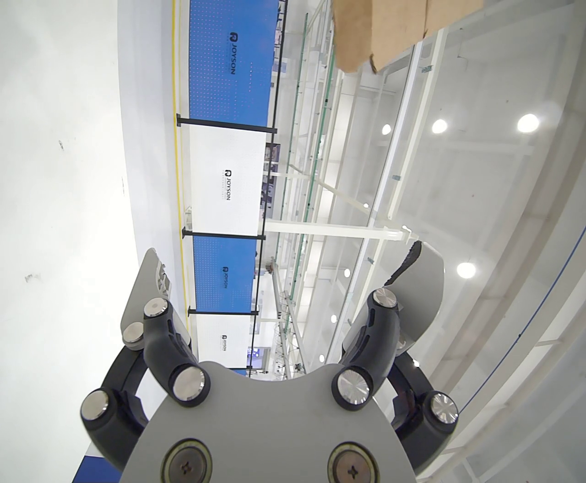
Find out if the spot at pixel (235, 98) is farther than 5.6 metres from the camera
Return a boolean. False
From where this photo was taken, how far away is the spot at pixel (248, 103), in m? 2.549
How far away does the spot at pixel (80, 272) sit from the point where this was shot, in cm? 29.8
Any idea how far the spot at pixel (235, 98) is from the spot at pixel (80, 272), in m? 2.787
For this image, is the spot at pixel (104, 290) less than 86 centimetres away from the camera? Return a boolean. True
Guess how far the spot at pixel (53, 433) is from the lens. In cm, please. 24.2
